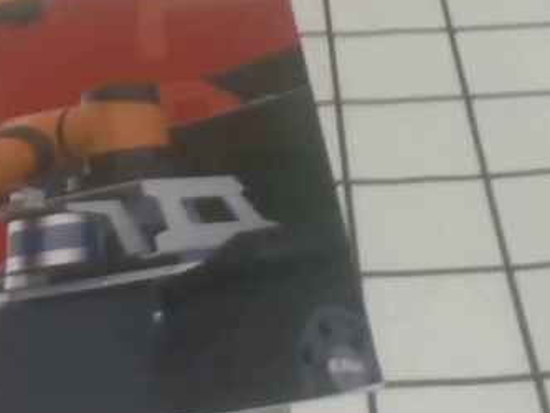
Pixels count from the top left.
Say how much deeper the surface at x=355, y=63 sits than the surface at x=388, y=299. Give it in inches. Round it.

3 inches

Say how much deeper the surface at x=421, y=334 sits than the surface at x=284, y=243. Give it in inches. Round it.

2 inches

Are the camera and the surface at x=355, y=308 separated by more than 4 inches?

yep

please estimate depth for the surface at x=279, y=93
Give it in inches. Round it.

11 inches

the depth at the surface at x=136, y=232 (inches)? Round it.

10 inches

